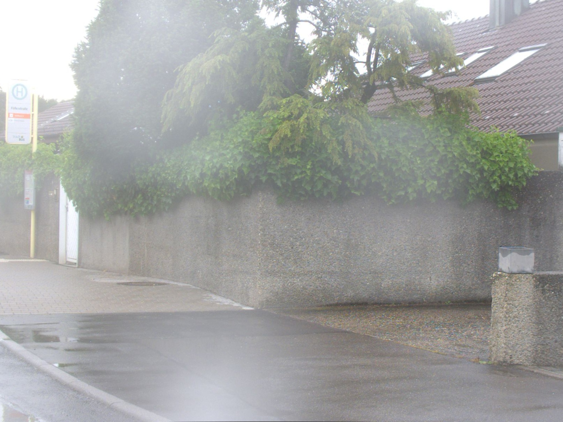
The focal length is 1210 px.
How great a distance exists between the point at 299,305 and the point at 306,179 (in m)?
1.63

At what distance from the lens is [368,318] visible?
574 inches

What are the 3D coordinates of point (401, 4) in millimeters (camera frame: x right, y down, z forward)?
(1506, -2587, 15165)

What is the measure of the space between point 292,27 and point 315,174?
423 centimetres

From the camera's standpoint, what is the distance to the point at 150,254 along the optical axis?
1919cm

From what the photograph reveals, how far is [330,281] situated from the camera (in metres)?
15.4

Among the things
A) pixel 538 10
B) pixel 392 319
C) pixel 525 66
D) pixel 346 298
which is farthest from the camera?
pixel 538 10

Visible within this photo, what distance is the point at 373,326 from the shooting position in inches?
538

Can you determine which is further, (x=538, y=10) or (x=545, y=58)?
(x=538, y=10)

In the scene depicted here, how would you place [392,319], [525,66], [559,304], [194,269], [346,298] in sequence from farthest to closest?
[525,66] > [194,269] > [346,298] > [392,319] > [559,304]

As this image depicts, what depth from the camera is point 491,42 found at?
100ft

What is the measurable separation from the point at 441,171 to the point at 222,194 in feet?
9.42

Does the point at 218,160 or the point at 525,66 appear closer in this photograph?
the point at 218,160

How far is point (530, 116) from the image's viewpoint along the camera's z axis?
2125 centimetres

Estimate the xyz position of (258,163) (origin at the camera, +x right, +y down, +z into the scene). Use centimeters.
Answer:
(-29, -58, 1493)

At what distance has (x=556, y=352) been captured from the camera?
1059cm

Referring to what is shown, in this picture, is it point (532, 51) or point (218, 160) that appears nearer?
point (218, 160)

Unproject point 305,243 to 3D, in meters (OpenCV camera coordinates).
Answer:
(0.31, 0.40, 15.32)

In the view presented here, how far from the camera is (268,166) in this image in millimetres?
14958

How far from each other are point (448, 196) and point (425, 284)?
1.19 meters

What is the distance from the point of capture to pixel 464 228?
16053mm

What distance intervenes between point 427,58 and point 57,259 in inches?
461

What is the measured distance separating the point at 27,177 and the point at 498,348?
16.7 meters
